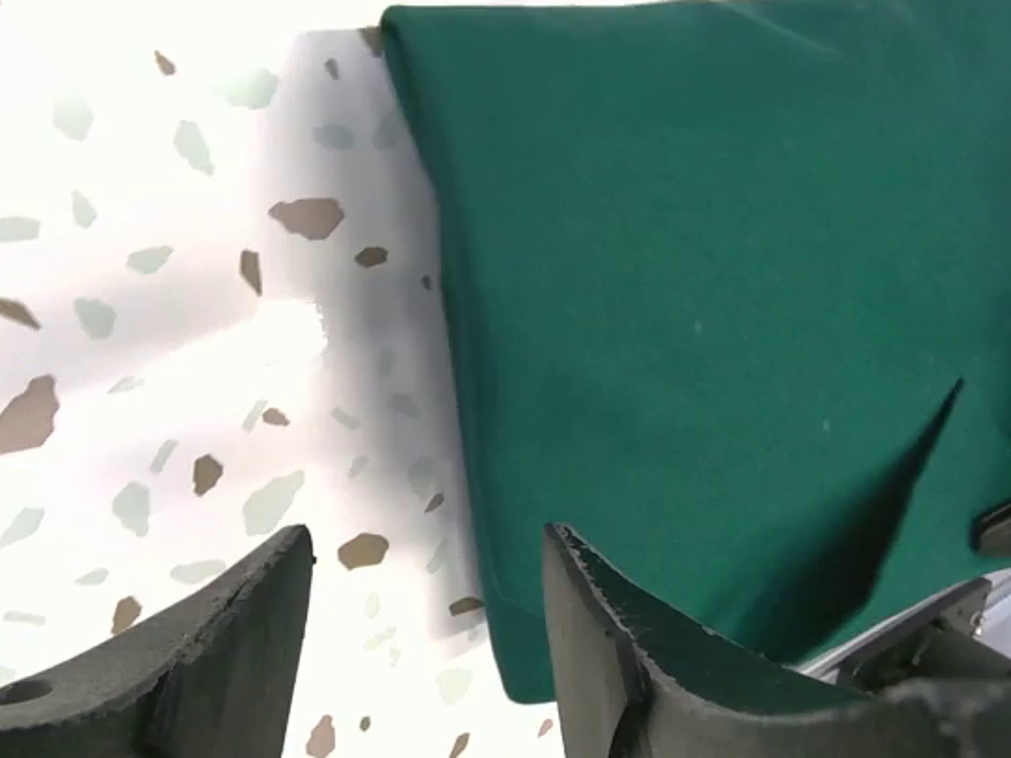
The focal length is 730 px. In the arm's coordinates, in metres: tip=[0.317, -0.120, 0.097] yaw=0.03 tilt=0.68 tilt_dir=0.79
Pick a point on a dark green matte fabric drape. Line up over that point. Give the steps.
Dark green matte fabric drape: pixel (699, 278)
Where the gripper would land: (289, 399)
Offset right in the image ≈ 0.109 m
Offset up in the image ≈ 0.035 m
Image right, in the arm's axes = (cos(yaw), sin(yaw)) = (cos(0.03), sin(0.03)) = (1.000, 0.030)
Image up, in the arm's axes = (-sin(yaw), cos(yaw)) = (-0.030, 1.000)
Move = offset right * image right + offset up * image up = 0.109 * (1.000, 0.030) + 0.035 * (-0.030, 1.000) = (0.108, 0.038) m
New position = tip + move = (0.317, -0.120) + (0.108, 0.038) = (0.425, -0.082) m
Length of the move = sqrt(0.108^2 + 0.038^2) = 0.114 m
Lined up before moving (within 0.02 m)? 0.114 >= 0.02, so no
